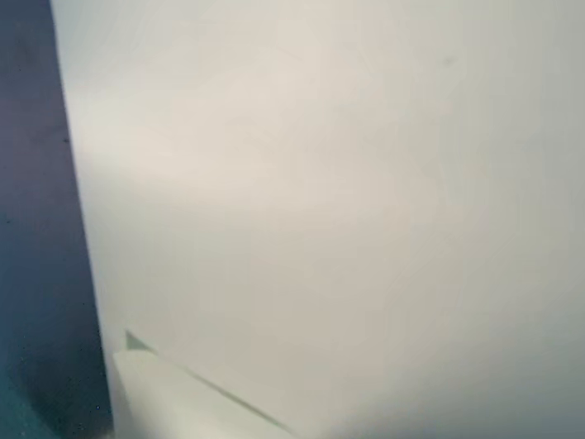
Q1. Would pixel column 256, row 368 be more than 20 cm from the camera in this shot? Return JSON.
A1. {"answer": false}

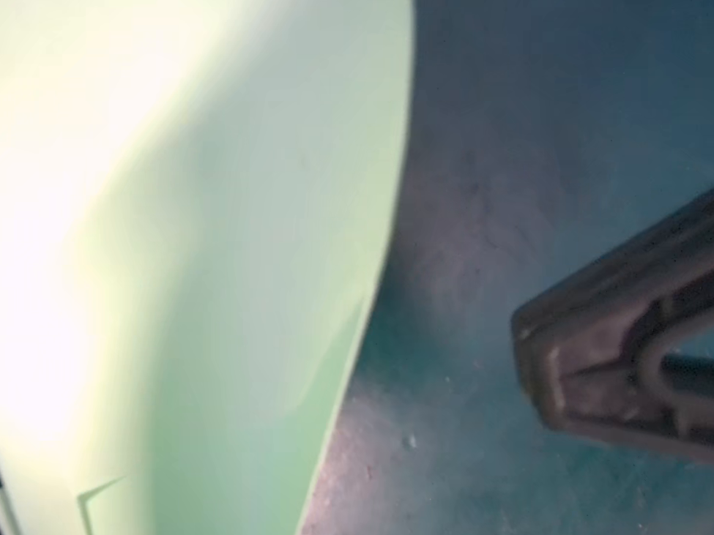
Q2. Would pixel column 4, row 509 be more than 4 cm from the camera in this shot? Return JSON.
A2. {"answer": true}

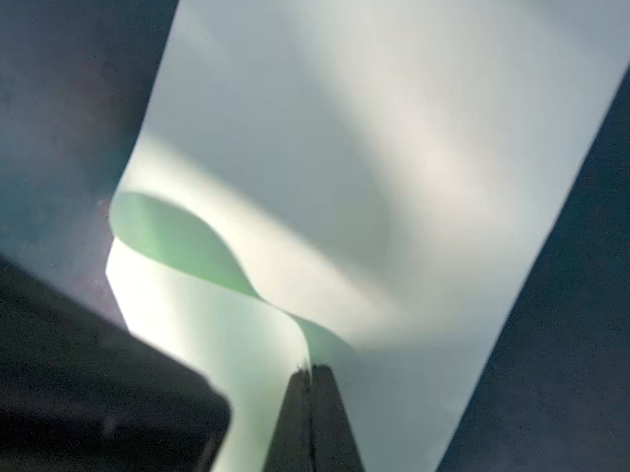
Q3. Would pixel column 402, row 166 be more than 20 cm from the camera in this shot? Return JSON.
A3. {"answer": false}

